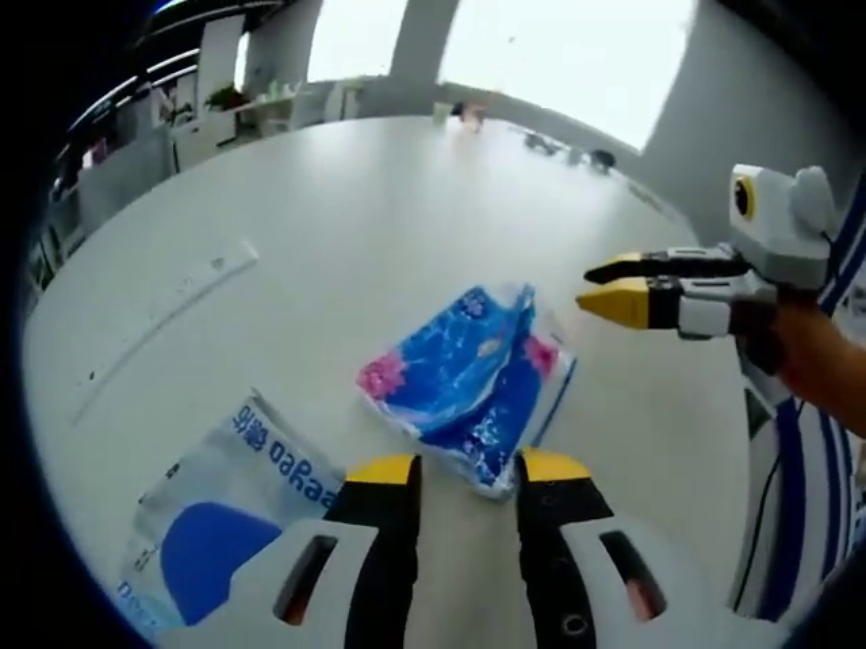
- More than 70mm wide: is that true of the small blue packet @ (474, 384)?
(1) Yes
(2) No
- 1
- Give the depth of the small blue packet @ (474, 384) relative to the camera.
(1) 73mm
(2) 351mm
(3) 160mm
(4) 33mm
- 3
